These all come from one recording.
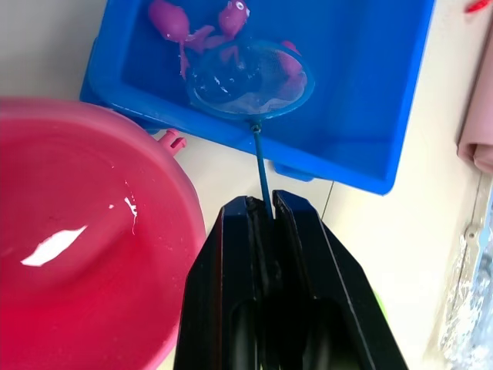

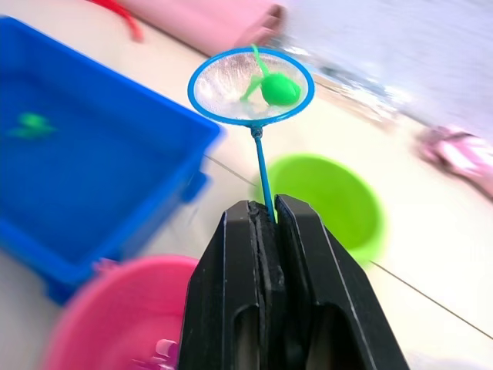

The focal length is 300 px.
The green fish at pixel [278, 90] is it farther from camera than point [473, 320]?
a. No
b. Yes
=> a
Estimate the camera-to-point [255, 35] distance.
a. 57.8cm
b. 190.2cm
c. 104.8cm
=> a
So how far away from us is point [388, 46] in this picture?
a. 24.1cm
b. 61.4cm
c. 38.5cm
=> b
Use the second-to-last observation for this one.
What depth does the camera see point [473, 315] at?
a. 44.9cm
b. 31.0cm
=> a
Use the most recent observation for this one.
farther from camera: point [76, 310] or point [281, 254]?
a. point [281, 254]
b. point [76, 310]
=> b
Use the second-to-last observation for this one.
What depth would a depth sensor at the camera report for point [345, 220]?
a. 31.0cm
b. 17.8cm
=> a
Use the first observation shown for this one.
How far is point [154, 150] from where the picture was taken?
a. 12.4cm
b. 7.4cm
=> a
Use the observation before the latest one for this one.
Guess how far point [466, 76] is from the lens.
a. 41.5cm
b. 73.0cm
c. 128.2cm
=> a
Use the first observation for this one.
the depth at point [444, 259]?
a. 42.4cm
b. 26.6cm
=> a
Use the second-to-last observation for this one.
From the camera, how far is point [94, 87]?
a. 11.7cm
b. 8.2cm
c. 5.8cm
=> a
